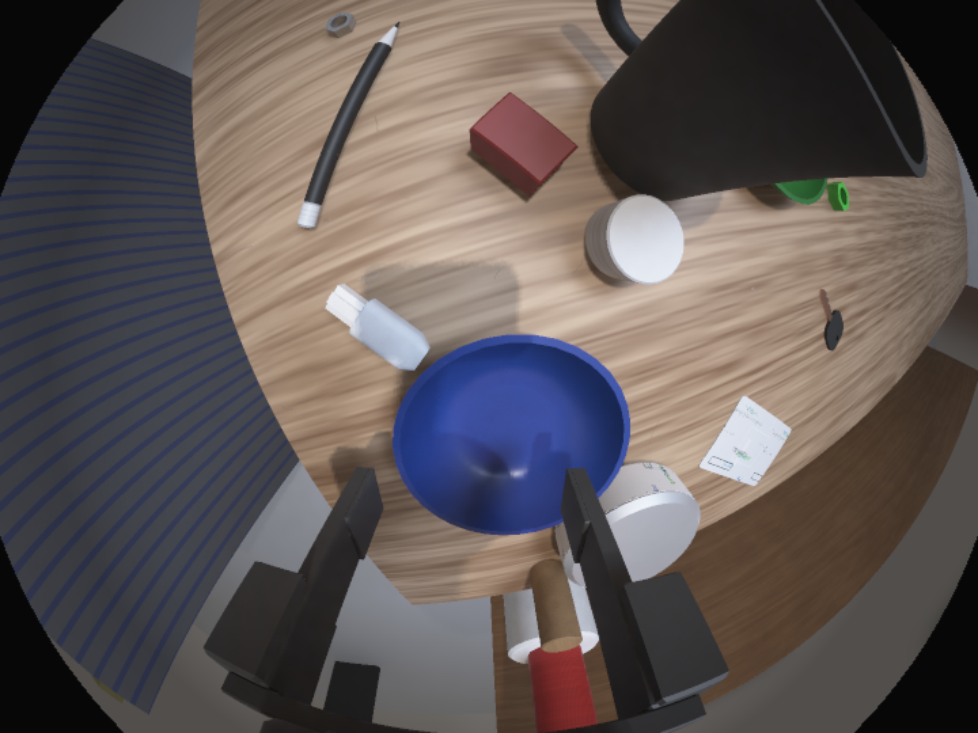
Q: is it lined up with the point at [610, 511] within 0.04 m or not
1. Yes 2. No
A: 2
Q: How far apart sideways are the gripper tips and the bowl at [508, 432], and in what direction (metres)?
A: 0.016 m right
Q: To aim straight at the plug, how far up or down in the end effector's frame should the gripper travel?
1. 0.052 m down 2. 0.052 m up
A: 2
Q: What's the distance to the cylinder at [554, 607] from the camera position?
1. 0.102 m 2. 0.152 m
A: 2
